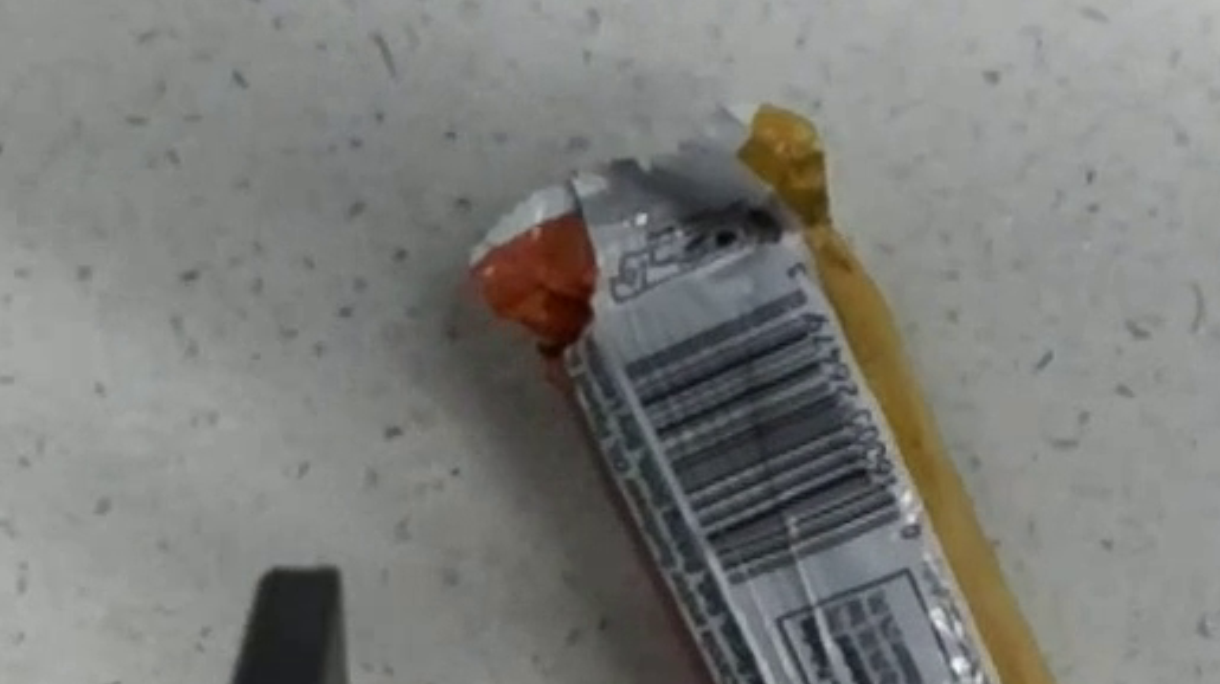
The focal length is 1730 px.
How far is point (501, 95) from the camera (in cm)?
23.2
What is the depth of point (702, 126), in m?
0.229
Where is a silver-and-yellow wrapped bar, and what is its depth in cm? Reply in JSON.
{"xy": [825, 595], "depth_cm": 21.7}
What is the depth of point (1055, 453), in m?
0.233
